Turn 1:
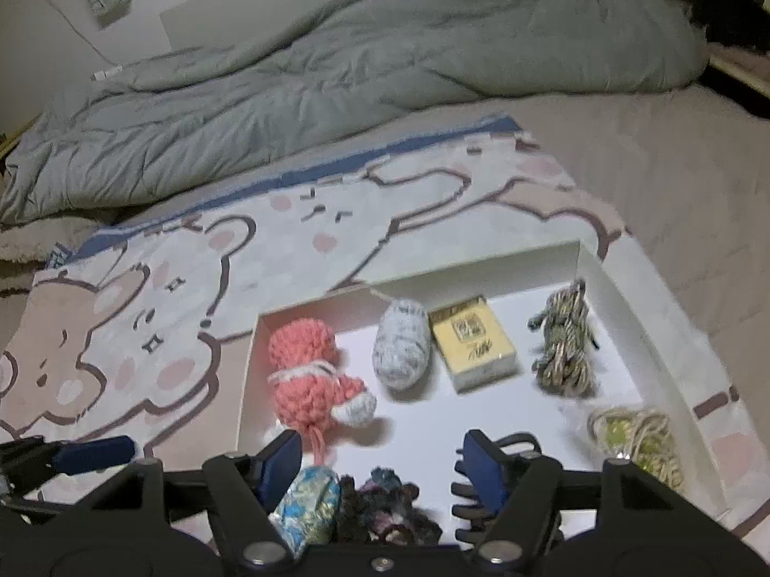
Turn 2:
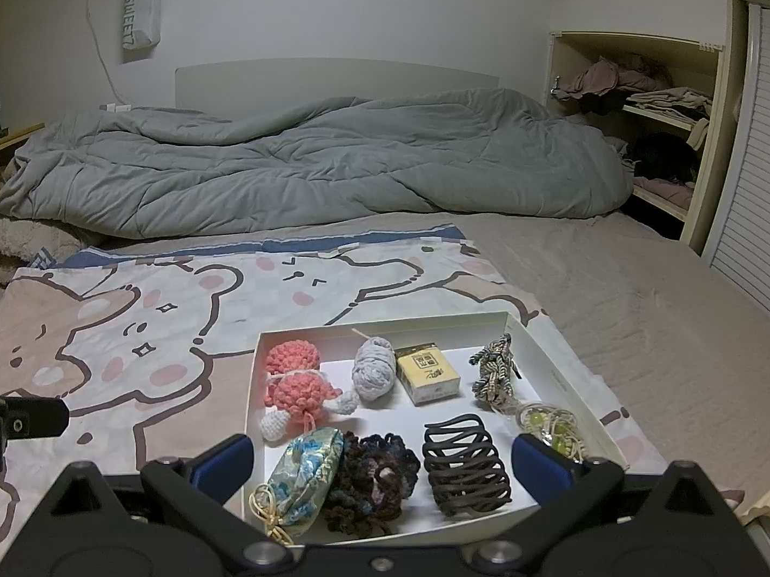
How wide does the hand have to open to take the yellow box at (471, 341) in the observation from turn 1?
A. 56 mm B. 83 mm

A.

